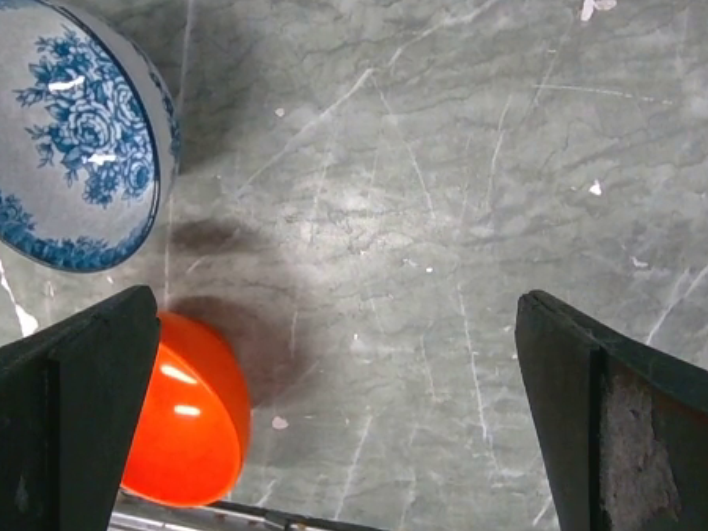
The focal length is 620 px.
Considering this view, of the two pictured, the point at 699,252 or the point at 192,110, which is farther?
the point at 192,110

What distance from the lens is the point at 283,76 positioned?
0.258m

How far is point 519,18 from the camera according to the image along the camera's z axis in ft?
0.713

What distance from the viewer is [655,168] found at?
0.227 m

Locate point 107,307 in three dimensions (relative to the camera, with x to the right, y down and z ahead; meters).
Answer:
(-0.049, 0.008, 0.125)

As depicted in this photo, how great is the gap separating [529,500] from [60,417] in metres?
0.281

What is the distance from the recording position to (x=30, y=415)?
0.296 feet

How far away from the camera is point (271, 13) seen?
0.809 feet

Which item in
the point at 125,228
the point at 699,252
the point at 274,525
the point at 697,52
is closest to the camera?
the point at 697,52

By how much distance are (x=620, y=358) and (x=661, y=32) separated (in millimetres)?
156

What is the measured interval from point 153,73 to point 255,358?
16.5 centimetres

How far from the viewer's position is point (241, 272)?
1.037 ft

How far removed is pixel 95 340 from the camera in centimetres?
11.2

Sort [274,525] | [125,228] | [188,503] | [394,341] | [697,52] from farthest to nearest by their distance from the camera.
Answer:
[274,525] → [188,503] → [394,341] → [125,228] → [697,52]

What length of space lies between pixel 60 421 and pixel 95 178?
0.734ft

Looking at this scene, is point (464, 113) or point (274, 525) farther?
point (274, 525)

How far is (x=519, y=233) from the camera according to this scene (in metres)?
0.256

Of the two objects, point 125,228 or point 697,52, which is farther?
point 125,228

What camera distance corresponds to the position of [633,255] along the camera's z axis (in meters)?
0.245

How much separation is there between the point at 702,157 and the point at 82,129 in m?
0.268

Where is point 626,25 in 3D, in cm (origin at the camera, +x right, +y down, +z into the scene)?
(9.5, -8.3, 20.7)

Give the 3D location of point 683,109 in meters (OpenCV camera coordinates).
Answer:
(0.117, -0.056, 0.214)
